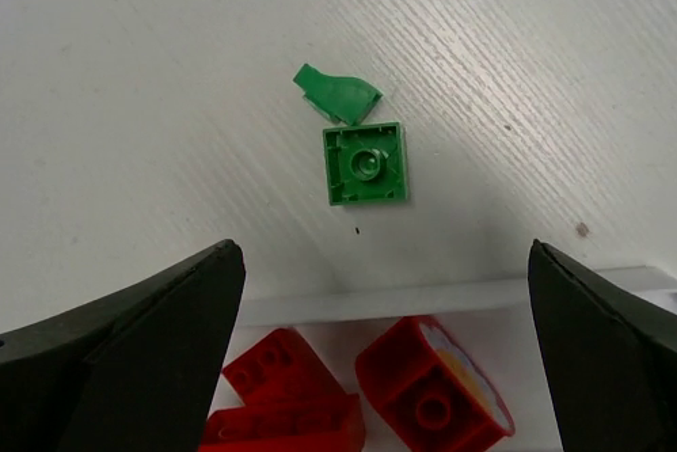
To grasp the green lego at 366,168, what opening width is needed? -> Approx. 3.2 cm
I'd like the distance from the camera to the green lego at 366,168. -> Approx. 22.1 cm
